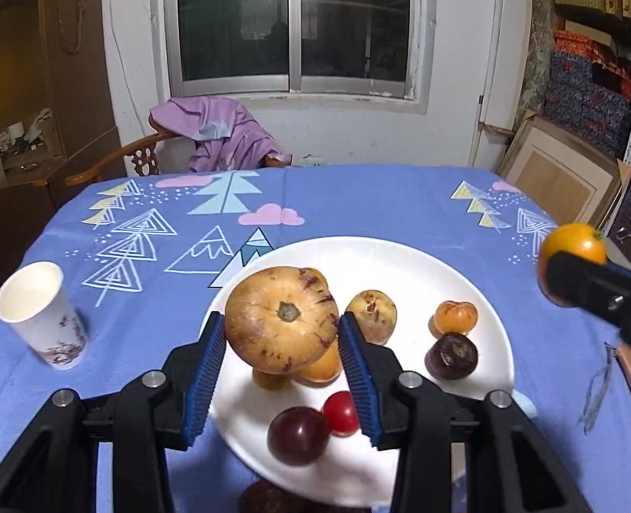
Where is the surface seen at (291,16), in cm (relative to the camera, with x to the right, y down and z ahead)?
(-7.0, -99.4, 102.3)

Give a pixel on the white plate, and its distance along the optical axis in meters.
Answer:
[388,264], 0.321 meters

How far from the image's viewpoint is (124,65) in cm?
93.8

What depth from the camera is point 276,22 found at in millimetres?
1054

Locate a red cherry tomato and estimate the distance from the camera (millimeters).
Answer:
(340, 413), 186 millimeters

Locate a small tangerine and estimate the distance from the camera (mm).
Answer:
(455, 316), 248 mm

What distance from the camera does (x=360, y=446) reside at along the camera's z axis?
189 mm

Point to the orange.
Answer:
[571,246]

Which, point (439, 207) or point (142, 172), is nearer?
point (439, 207)

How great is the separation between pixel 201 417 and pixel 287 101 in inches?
51.53

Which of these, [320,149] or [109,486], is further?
[320,149]

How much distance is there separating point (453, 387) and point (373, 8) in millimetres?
1444

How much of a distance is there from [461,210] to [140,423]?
0.504 metres

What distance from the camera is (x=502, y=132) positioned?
1.245 meters

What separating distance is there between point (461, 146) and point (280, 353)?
5.058ft

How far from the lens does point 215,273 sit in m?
0.328

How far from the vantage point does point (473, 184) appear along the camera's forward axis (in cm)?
53.1

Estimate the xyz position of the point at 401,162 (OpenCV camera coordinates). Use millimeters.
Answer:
(404, -430, 1374)

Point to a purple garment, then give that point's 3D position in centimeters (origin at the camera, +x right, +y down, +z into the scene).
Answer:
(220, 132), at (-29.9, -39.8, 91.3)

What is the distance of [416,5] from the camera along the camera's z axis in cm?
100.6

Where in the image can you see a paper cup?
(42, 315)

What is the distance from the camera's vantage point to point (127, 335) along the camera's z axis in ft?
0.826

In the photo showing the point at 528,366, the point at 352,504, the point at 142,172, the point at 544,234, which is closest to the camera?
the point at 352,504
